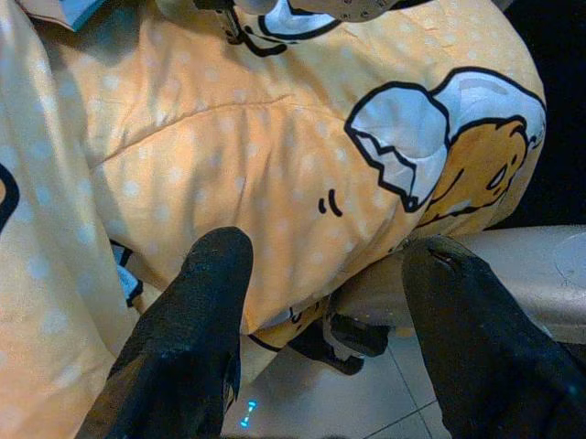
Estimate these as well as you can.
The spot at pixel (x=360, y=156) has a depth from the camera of 12.5 inches.
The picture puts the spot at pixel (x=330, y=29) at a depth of 12.8 inches.
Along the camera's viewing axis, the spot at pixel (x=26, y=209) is 6.9 inches out.
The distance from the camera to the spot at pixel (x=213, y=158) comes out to 10.5 inches.
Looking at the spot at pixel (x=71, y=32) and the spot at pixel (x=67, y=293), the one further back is the spot at pixel (x=71, y=32).
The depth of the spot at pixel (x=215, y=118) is 10.7 inches.
